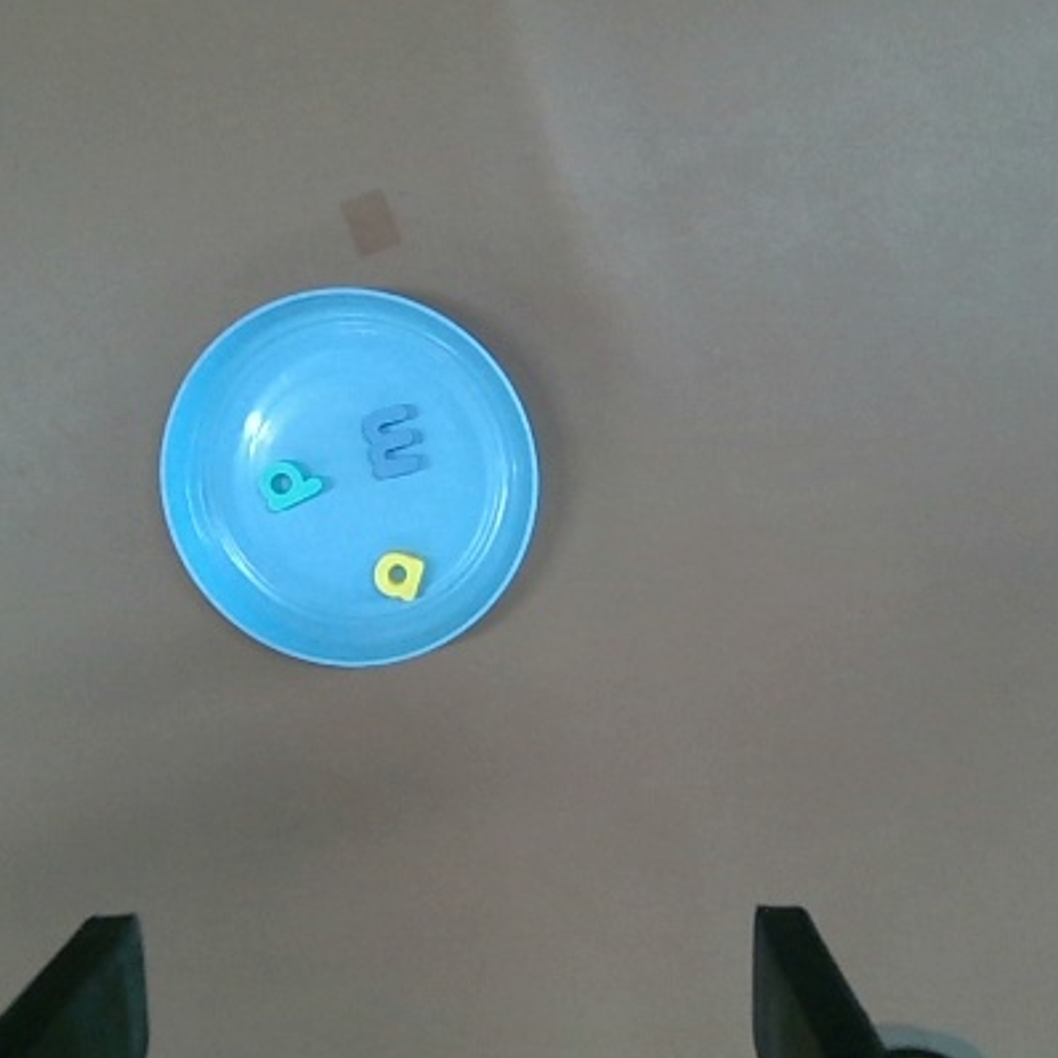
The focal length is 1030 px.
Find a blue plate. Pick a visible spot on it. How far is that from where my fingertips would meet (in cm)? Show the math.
Where the fingertips would meet: pixel (454, 930), depth ≈ 16.4 cm
Blue plate: pixel (259, 596), depth ≈ 55.9 cm
Ahead = object depth − fingertip depth = 55.9 − 16.4 = 39.5 cm
Right of the fingertips ≈ -13.0 cm
Down from the fingertips ≈ -3.2 cm
Total distance = √(ahead² + right² + down²) = √(39.5² + (-13.0)² + (-3.2)²) = 41.7 cm
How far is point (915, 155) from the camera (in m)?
0.530
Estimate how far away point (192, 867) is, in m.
0.597
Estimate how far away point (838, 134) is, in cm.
52.9
